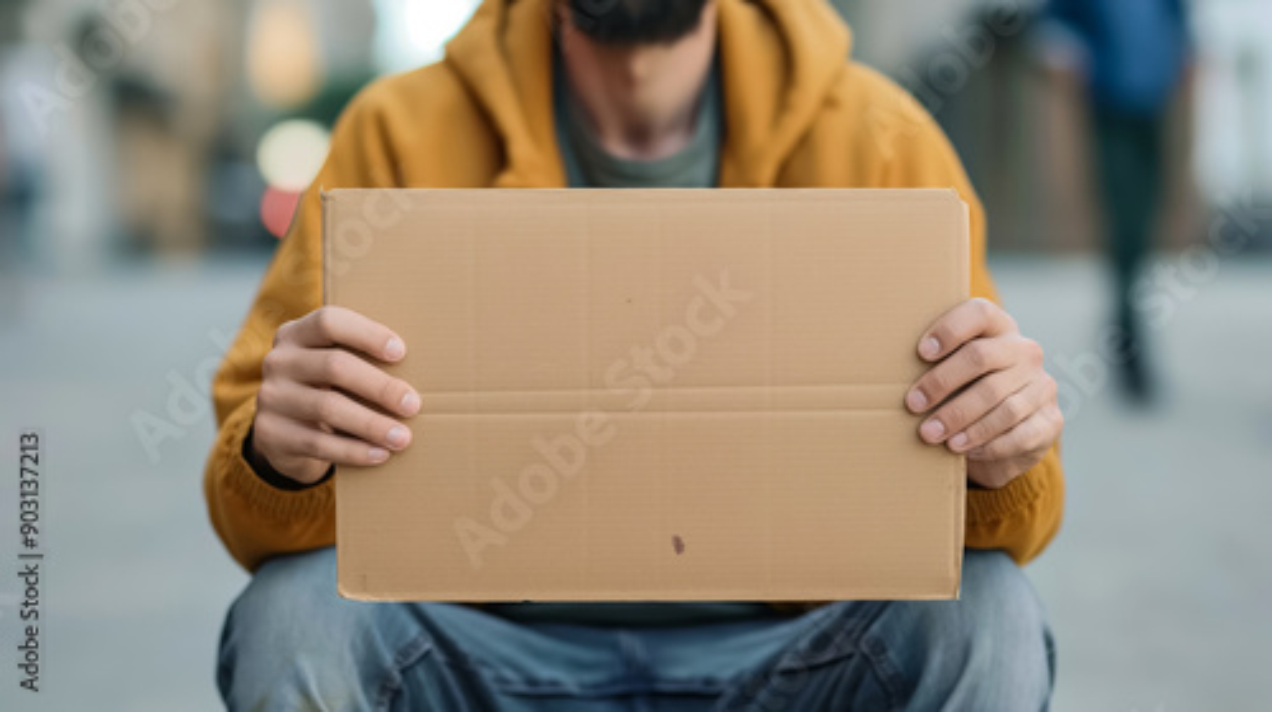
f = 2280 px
depth of the gray t-shirt located at (637, 174)	1.29 meters
